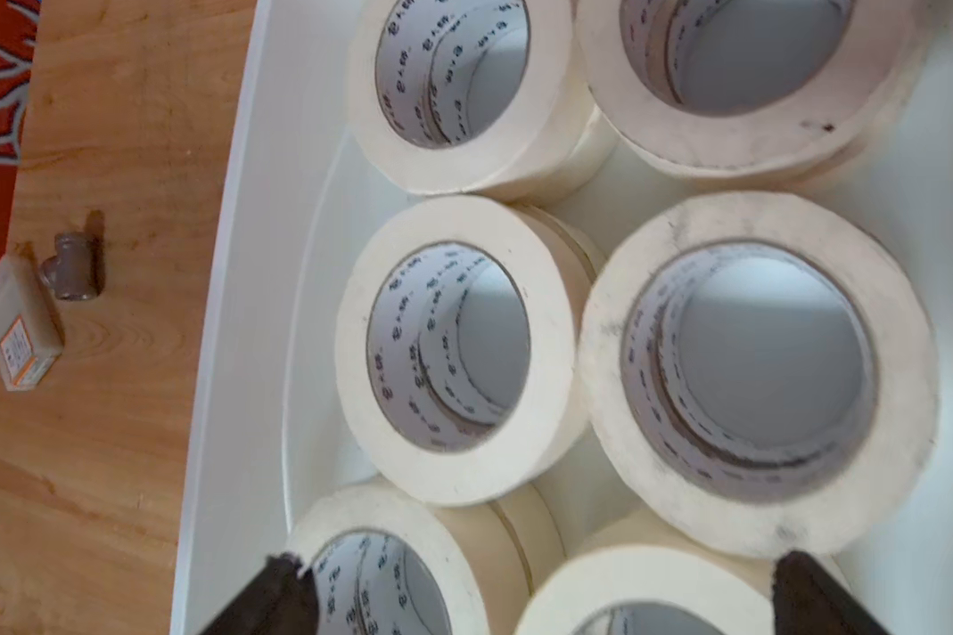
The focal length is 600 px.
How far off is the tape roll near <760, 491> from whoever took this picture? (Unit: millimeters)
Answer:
I'd say 204 millimeters.
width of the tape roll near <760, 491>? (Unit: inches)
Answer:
Looks like 4.4 inches.
